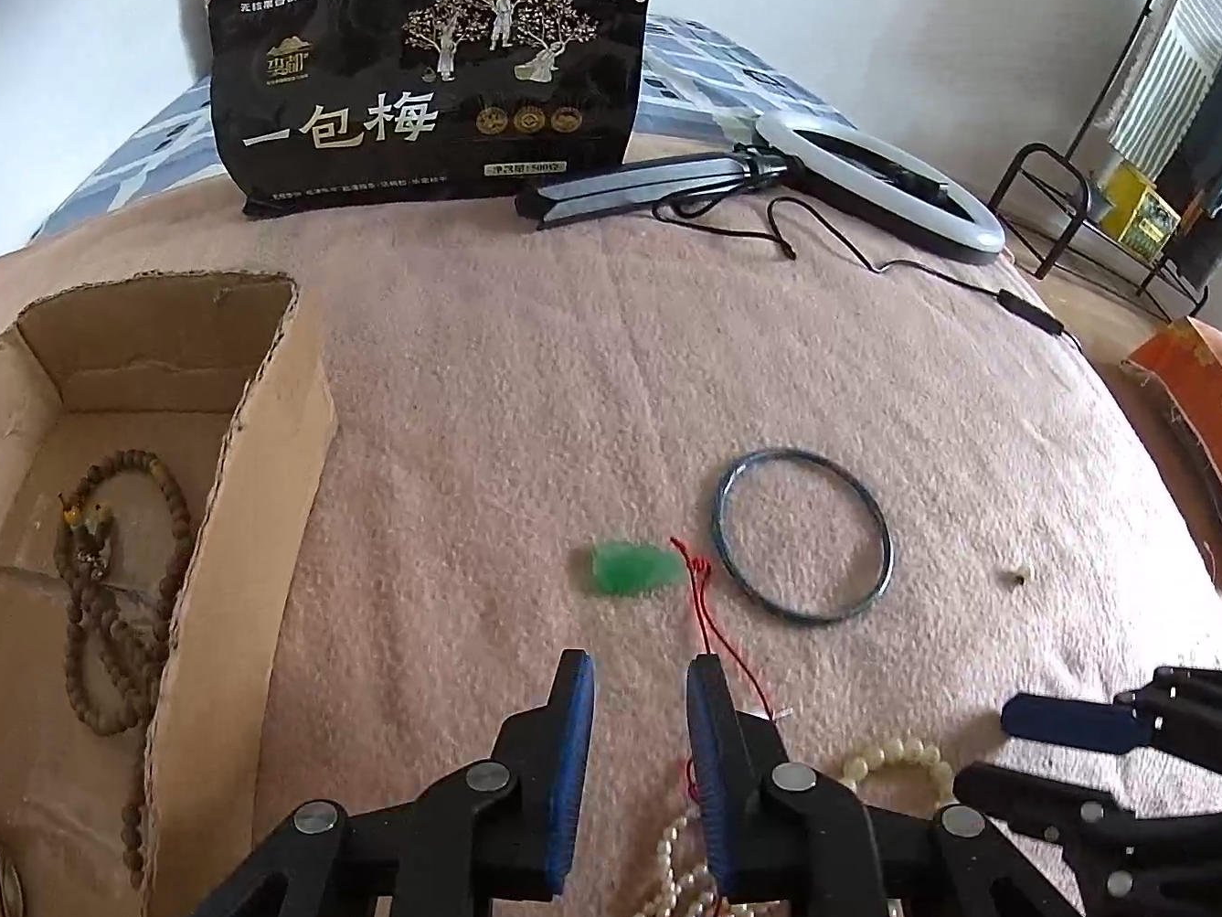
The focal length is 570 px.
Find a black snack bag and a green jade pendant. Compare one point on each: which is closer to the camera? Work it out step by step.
Black snack bag: at (427, 88), depth ≈ 21.1 cm
Green jade pendant: at (633, 572), depth ≈ 17.3 cm
Comparison: 17.3 < 21.1
Closer to the camera: green jade pendant
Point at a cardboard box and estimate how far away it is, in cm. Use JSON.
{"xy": [258, 461], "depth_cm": 11.2}
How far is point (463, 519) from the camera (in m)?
0.17
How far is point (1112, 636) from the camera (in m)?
0.20
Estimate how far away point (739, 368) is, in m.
0.23
